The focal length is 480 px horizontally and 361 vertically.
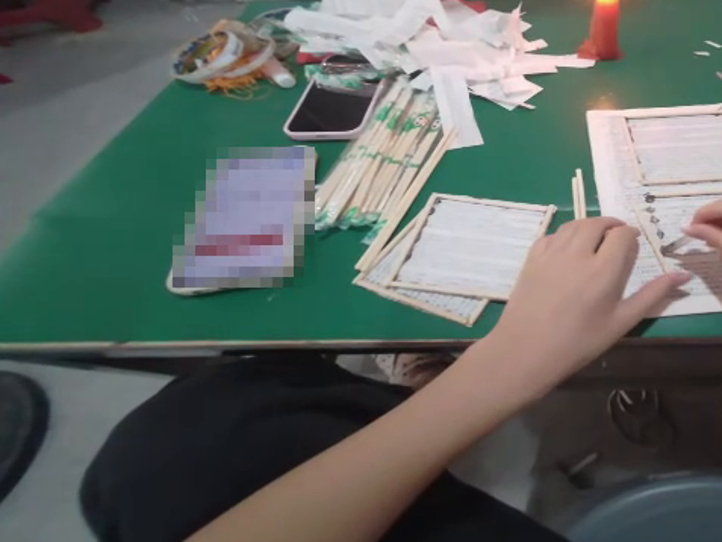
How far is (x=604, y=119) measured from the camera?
1.275 feet

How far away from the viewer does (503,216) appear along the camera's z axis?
1.236 ft

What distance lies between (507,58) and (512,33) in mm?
58

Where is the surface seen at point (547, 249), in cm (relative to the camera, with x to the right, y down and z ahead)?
(10.7, -1.0, 29.8)

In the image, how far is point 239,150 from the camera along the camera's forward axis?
51.1cm

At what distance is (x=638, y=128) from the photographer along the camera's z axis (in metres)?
0.370

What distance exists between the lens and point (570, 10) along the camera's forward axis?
0.487 meters

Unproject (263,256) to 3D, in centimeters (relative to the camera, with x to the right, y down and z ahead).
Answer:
(-6.5, -1.8, 42.8)

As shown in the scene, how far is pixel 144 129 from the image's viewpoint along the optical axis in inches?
22.92

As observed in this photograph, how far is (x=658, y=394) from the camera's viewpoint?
901mm

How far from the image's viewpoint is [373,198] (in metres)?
0.433

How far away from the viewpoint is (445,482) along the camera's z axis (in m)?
0.506

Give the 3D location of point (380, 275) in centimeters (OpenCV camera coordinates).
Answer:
(1.3, 0.6, 40.1)
